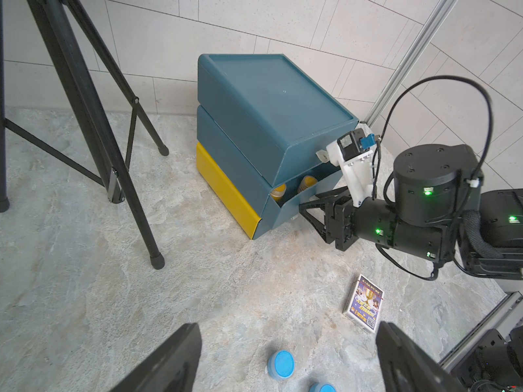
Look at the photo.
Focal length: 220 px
Please tell me how far I should go up or down in the gripper's own frame to center on the blue can at <280, 361>. Answer: Roughly 9.2 in down.
How far left or right, up or down, and forward or back must the fingertips move to reach the tripod at <49, 14>? Answer: Approximately 7.5 in to the left, 5.4 in up and 6.2 in forward.
How far to the side of the end effector does the blue can at <280, 361> lie? Answer: 0.5 in to the left or so.
How far forward must the end effector still travel before its fingertips come level with the blue can at <280, 361>? Answer: 4.7 in from the fingertips.
